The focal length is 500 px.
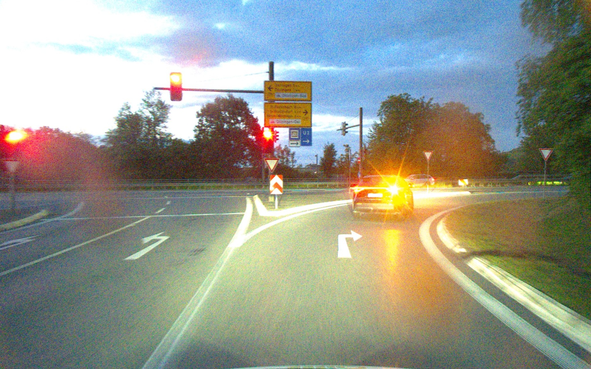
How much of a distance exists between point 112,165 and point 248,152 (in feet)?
53.9

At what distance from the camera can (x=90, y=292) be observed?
6.94 meters

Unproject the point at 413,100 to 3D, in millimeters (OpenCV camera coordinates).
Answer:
(17138, -11731, 75445)

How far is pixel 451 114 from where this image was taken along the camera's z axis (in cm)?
7567

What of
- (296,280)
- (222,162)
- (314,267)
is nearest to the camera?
(296,280)

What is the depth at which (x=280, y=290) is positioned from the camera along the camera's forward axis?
694cm

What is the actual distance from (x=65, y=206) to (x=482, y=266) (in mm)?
24842

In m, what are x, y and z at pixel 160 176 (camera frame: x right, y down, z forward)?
(-17.19, -0.56, 61.12)

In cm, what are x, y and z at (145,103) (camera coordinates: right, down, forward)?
(-2015, -967, 6451)

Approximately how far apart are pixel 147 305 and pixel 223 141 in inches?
2268

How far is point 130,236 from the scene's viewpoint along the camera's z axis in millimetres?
13776

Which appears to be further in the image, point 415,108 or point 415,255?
point 415,108

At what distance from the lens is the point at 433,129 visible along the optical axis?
233 feet

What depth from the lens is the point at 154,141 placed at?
62870mm

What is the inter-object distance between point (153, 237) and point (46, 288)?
19.9 ft

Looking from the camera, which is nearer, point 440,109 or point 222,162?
point 222,162

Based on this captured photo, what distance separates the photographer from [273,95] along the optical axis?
25.8 meters

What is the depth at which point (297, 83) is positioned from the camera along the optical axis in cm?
2592

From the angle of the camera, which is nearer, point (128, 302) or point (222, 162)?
point (128, 302)

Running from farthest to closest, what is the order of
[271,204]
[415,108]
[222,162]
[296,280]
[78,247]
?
[415,108], [222,162], [271,204], [78,247], [296,280]

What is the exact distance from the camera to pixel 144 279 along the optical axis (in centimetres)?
784

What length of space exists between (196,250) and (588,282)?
7403 mm

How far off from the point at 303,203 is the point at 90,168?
43.4 metres
